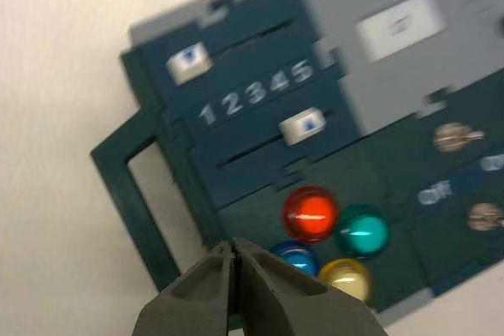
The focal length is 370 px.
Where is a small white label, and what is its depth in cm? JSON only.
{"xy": [396, 28], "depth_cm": 21.7}
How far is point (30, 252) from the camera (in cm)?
28.1
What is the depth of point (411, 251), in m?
0.223
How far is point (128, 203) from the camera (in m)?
0.211
